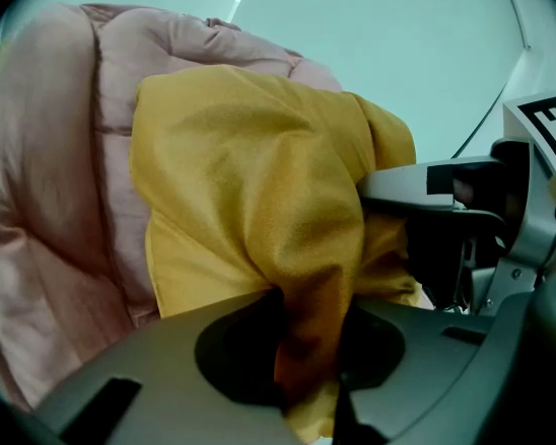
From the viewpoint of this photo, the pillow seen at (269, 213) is 8.8 cm away.
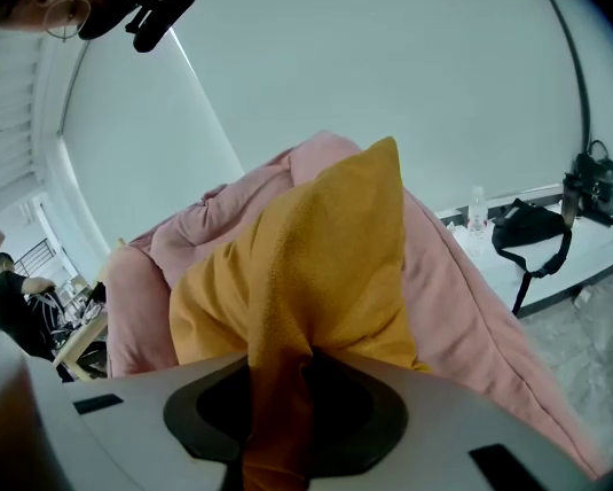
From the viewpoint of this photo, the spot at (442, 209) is 56.5 cm away.
